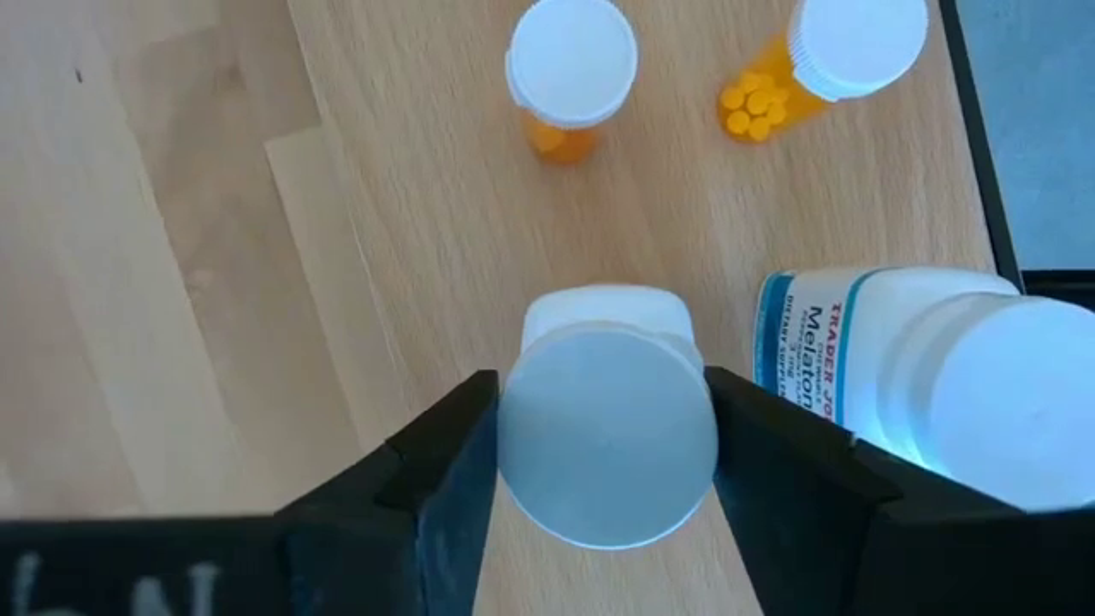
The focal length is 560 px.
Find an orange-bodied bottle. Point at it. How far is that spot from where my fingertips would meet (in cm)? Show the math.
Where the fingertips would meet: at (599, 400), depth ≈ 10.9 cm
Orange-bodied bottle: at (572, 57), depth ≈ 10.4 cm
Forward = object depth - fingertip depth = 10.4 - 10.9 = -0.5 cm
Right of the fingertips ≈ -0.5 cm
Down from the fingertips ≈ -6.5 cm
Total distance = √(forward² + right² + down²) = √((-0.5)² + (-0.5)² + (-6.5)²) = 6.5 cm
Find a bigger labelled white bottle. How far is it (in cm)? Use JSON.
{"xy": [933, 360], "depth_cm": 9.7}
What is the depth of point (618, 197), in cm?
16.6
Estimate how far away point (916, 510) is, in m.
0.058
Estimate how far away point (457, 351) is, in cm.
16.8
